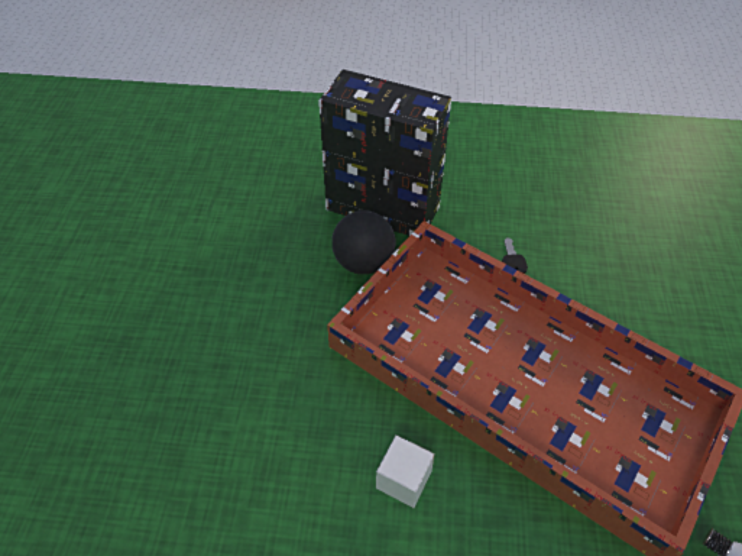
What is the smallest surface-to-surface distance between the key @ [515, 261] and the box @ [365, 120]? 0.07 m
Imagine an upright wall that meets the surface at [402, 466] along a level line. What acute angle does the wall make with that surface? 90 degrees
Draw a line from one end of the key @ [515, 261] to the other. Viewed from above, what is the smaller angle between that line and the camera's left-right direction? 86 degrees
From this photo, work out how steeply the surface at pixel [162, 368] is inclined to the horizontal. 0 degrees
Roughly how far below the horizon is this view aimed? 52 degrees
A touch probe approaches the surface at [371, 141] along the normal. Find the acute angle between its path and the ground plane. 0 degrees
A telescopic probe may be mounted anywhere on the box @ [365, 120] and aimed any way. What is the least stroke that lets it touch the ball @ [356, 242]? 0.02 m
